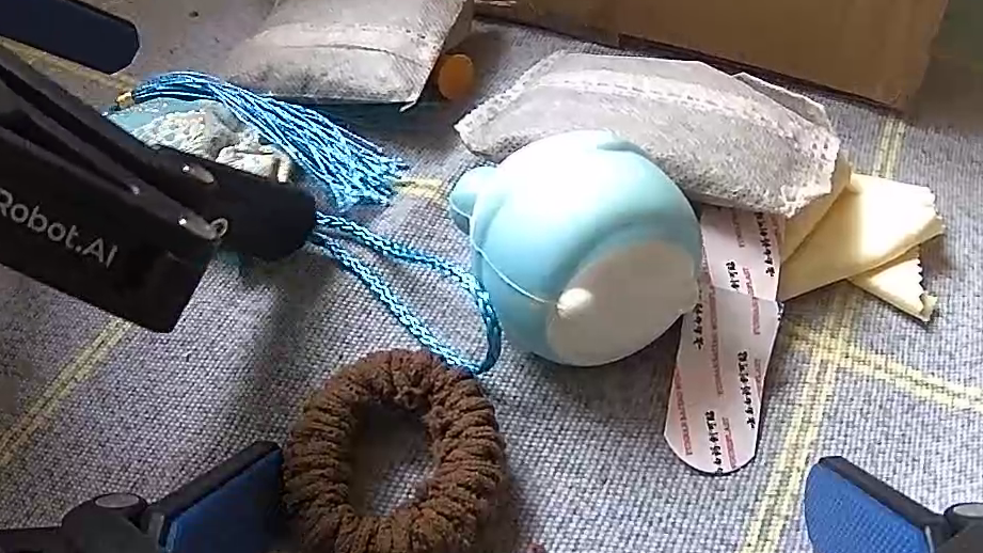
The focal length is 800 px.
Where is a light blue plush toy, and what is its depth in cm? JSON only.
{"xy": [589, 251], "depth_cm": 14.5}
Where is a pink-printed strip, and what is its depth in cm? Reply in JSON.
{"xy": [723, 364], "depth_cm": 16.8}
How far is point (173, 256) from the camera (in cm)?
13.7
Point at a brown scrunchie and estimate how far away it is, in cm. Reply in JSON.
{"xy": [396, 465], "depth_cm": 15.6}
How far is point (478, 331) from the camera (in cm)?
18.0
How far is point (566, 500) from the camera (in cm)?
15.3
